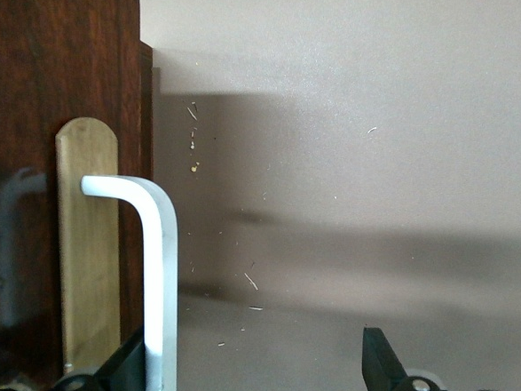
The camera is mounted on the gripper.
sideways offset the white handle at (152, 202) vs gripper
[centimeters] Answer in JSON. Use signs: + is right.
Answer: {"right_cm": -4}
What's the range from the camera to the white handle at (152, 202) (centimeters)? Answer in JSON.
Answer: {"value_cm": 12}
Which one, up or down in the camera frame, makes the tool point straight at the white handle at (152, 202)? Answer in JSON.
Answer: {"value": "up"}
